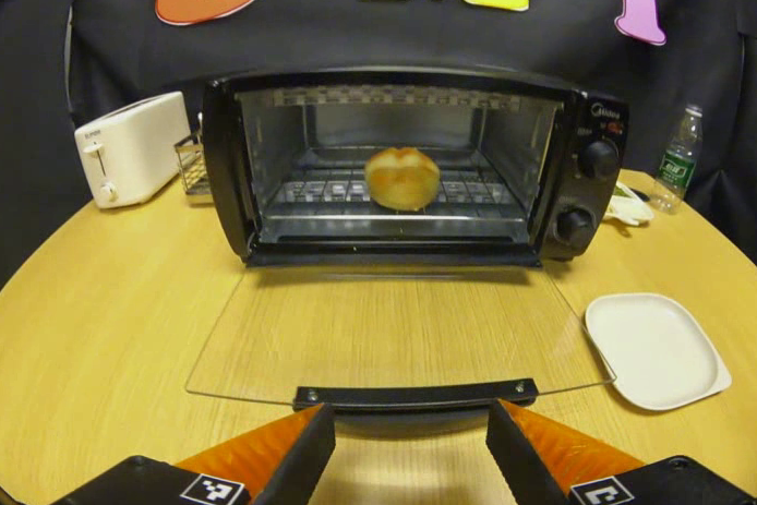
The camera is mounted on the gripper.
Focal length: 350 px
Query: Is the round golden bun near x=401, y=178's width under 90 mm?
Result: Yes.
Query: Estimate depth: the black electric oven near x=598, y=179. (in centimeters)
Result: Roughly 25.1 cm.
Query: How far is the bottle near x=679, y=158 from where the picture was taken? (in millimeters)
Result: The bottle near x=679, y=158 sits about 396 mm away.
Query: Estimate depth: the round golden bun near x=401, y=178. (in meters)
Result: Depth: 0.284 m.
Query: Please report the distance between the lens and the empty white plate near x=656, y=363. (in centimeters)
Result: It's about 23.1 cm away.
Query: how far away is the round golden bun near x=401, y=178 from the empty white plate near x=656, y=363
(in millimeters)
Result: Around 281 mm, point to point.
